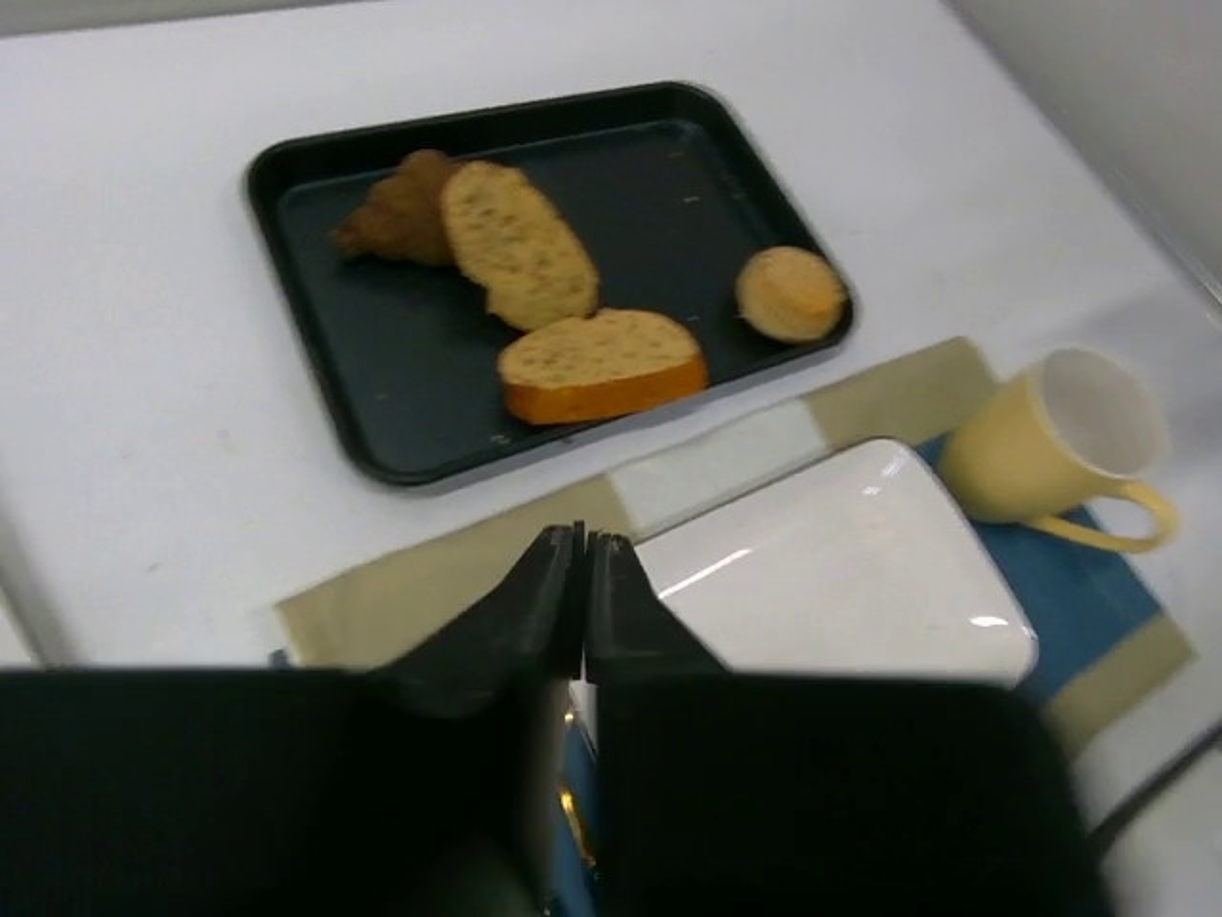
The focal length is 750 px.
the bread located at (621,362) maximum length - 11.2 cm
